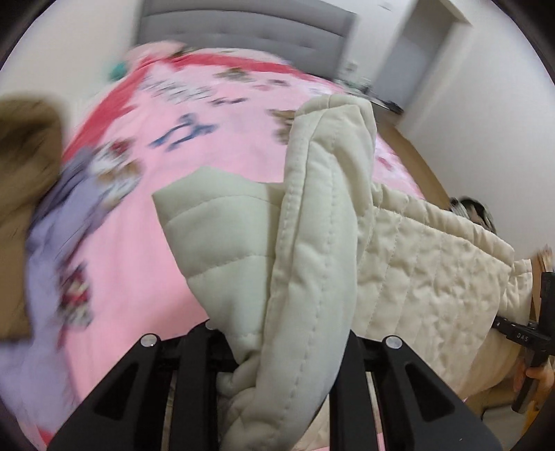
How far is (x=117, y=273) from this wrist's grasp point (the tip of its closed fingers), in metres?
0.240

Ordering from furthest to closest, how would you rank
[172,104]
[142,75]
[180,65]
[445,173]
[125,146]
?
[445,173] > [180,65] > [142,75] > [172,104] > [125,146]

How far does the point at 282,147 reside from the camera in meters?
0.514

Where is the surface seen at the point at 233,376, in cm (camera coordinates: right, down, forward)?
(-1.6, 5.2, 6.4)

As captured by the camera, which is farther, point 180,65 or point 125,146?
point 180,65

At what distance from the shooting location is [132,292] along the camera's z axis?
0.731ft

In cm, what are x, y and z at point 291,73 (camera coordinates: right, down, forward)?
(8.9, -89.6, 93.9)

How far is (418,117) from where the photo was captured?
1880 millimetres

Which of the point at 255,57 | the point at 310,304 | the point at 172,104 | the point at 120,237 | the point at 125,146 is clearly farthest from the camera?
the point at 255,57

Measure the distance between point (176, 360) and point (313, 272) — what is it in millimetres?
58

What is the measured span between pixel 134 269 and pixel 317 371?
0.913 ft

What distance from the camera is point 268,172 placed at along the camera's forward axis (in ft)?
1.464

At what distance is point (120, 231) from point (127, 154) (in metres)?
0.214

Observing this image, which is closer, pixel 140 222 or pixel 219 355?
pixel 219 355

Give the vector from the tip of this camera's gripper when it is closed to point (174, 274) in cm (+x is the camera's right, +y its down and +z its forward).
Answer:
(-13.4, 1.9, 12.6)

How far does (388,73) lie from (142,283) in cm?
332.4

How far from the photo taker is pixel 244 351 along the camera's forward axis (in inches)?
2.50

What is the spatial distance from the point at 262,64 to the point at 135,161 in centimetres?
97.4

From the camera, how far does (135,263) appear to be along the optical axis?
246mm

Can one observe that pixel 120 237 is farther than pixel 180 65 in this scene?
No

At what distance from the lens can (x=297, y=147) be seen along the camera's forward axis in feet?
0.308

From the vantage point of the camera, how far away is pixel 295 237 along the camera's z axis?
0.073 metres

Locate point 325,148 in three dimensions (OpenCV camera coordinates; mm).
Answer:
(23, -41, 93)

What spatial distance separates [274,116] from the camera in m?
0.606

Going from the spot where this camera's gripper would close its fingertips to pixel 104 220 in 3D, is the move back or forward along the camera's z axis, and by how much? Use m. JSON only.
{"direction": "forward", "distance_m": 0.149}

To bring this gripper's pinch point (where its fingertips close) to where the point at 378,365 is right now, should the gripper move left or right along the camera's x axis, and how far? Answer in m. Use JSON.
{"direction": "right", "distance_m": 0.038}

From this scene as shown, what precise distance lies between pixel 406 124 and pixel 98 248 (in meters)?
3.038
